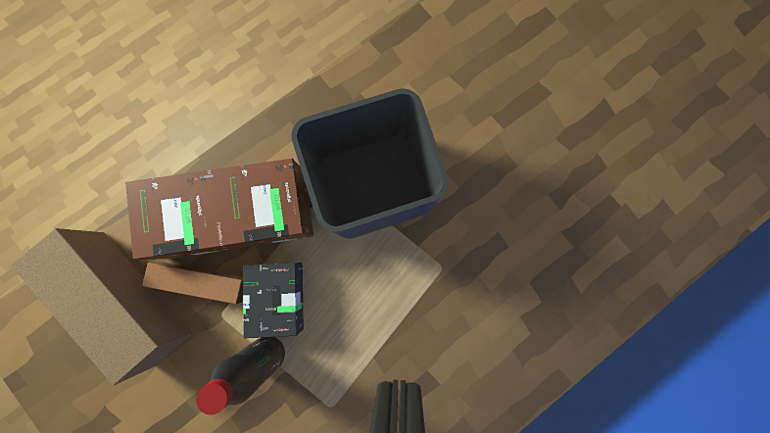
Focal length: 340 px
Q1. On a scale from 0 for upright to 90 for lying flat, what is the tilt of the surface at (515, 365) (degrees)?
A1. 90

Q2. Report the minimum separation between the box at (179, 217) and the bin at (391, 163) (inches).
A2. 0.7

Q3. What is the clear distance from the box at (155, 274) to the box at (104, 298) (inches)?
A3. 0.4

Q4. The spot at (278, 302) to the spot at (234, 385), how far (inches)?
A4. 4.8

